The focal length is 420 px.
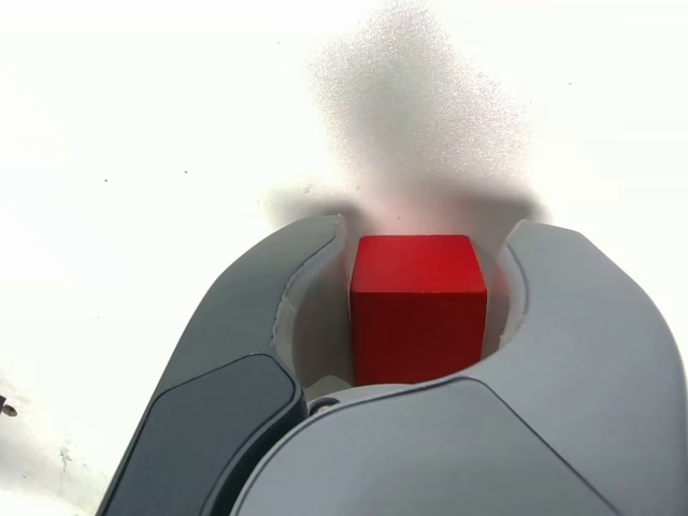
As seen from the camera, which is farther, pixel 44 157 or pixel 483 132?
pixel 44 157

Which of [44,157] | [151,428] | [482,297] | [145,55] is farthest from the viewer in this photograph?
[44,157]

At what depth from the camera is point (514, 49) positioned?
0.404 ft

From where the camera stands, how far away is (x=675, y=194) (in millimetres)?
137

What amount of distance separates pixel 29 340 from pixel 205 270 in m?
0.110

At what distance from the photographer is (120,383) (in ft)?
0.702

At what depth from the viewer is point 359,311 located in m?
0.121

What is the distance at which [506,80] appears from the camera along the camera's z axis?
12.7cm

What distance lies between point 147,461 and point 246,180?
109 mm

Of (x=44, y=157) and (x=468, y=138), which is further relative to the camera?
(x=44, y=157)

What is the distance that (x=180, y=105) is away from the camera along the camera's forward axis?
0.470 feet

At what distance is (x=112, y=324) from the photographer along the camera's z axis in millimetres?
195

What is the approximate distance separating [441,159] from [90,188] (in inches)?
5.25

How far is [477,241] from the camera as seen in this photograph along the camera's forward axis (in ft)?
0.503

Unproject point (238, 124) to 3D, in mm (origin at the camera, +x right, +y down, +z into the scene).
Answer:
(-35, -46, 144)

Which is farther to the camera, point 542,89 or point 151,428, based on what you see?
point 542,89

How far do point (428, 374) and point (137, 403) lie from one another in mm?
168

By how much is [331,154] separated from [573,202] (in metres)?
0.084

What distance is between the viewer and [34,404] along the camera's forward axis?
0.231m

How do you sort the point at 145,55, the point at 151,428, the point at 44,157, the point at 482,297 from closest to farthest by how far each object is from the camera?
1. the point at 151,428
2. the point at 482,297
3. the point at 145,55
4. the point at 44,157

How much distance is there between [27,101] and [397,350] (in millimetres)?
156

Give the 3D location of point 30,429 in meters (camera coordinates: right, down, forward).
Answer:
(-0.181, 0.099, 0.242)

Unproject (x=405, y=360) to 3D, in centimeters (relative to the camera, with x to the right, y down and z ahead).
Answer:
(2.0, 3.1, 12.6)
